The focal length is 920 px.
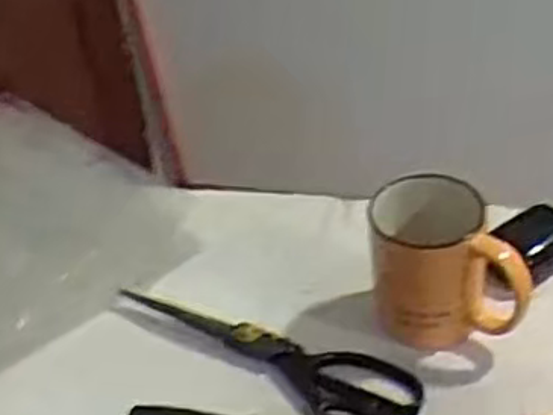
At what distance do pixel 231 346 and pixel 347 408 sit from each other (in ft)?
0.328

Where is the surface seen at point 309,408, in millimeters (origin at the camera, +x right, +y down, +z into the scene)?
(22, 131, 595)

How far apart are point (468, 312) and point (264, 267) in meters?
0.178

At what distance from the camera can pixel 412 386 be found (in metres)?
0.595

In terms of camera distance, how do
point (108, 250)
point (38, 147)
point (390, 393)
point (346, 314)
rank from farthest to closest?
point (38, 147)
point (108, 250)
point (346, 314)
point (390, 393)

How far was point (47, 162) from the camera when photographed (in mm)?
796

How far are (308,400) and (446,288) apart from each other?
11.7 centimetres

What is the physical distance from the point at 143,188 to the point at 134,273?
0.268 ft

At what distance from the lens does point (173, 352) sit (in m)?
0.657

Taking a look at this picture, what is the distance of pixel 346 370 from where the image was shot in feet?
2.012

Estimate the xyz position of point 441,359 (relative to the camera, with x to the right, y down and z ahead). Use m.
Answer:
(0.112, 0.104, 0.615)

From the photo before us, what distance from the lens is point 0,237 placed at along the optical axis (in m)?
0.797

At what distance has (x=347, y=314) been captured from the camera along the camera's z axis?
0.658 m

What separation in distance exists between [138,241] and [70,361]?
0.386ft

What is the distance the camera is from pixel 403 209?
0.636 meters

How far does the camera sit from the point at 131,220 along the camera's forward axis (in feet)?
2.425

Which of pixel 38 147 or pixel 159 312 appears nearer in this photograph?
pixel 159 312

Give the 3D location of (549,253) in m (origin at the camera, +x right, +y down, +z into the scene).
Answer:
(0.201, 0.034, 0.665)

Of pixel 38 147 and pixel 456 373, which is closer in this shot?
pixel 456 373

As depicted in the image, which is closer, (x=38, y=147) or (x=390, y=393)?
(x=390, y=393)

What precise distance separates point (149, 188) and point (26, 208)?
10.8 centimetres

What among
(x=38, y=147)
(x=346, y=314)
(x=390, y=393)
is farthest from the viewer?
(x=38, y=147)

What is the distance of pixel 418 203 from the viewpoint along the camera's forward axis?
63.6cm
